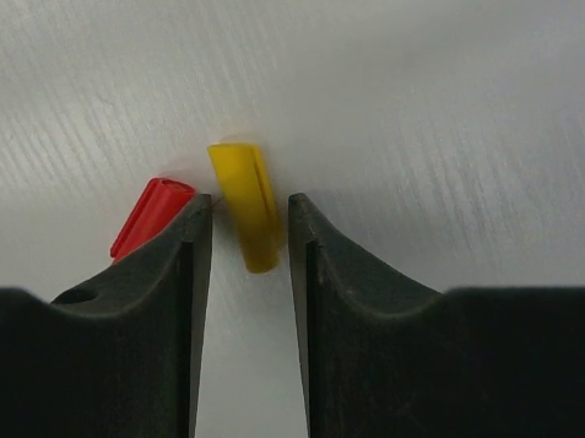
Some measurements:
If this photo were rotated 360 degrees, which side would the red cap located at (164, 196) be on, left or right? left
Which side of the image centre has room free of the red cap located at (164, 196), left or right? right
